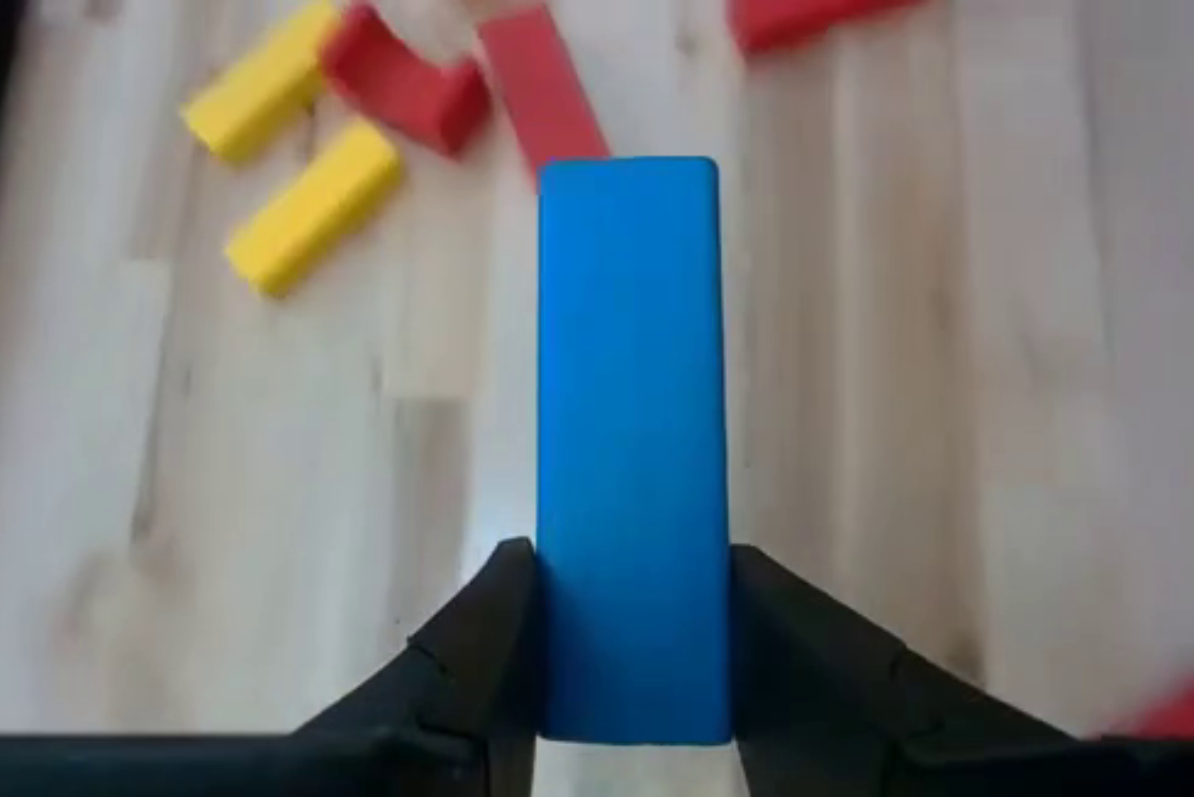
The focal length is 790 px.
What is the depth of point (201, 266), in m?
0.32
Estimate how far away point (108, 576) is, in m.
0.30
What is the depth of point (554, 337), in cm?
10.2
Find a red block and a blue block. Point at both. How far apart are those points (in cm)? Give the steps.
Red block: at (542, 96), depth: about 29.9 cm
Blue block: at (634, 478), depth: about 9.8 cm
Difference across the image: about 13.8 cm
Depth difference = 29.9 - 9.8 = 20.1 cm
Distance = sqrt(difference across the image^2 + depth difference^2) = sqrt(13.8^2 + 20.1^2) = 24.4 cm
